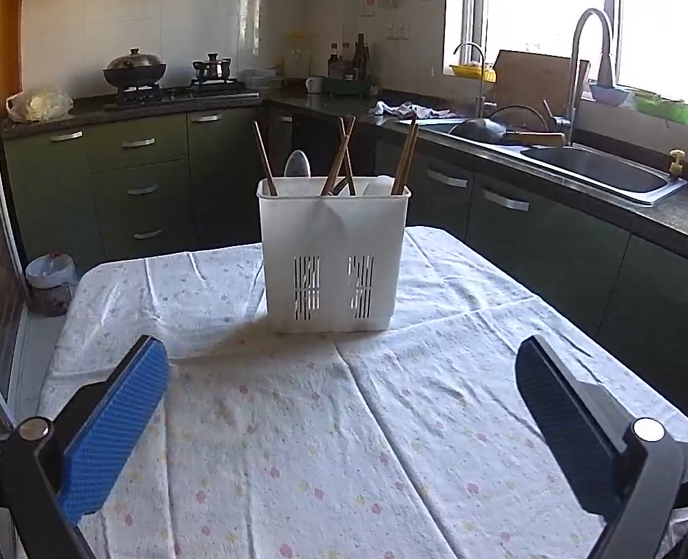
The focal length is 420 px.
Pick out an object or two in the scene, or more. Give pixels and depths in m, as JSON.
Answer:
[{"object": "spoon", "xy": [297, 165], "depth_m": 0.424}, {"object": "table", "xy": [490, 269], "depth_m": 0.596}, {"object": "white tablecloth", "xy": [317, 462], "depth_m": 0.312}, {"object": "white plastic utensil caddy", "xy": [335, 255], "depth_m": 0.410}]

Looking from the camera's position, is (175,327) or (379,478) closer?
(379,478)

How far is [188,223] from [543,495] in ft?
6.420

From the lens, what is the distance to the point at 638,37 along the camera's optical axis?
0.964 meters

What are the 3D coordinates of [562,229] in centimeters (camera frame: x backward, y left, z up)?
(-75.4, -43.0, 8.7)

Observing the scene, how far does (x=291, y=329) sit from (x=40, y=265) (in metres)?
1.684

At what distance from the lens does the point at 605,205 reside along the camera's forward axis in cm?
65.3

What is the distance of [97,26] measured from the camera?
1672mm

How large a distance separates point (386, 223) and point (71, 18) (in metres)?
2.272

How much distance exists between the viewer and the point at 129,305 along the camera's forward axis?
48.1 cm

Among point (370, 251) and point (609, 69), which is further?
point (609, 69)

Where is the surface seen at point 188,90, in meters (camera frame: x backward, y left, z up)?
(-1.845, 0.776, 0.913)

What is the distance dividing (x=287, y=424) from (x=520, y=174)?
27.79 inches

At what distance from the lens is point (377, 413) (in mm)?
358

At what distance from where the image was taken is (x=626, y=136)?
1.032 m

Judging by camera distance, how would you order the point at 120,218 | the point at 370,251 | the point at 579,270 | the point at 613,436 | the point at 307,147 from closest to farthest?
the point at 613,436 → the point at 370,251 → the point at 579,270 → the point at 307,147 → the point at 120,218

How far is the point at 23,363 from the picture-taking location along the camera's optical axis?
1261mm

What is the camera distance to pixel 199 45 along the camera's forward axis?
202.4cm
